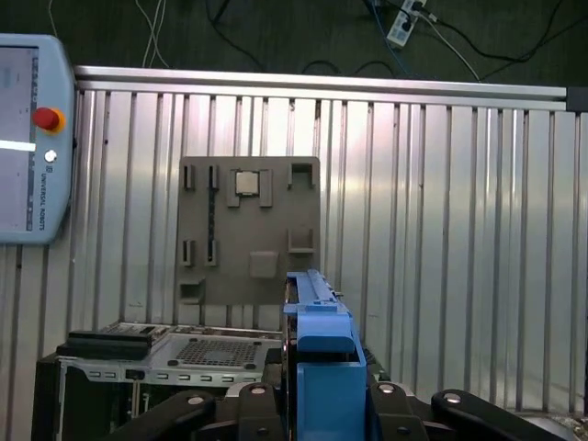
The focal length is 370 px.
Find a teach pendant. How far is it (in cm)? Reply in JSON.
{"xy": [28, 138], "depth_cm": 51.4}
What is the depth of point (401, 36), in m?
1.40
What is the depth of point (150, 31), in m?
1.42
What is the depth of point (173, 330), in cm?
50.6
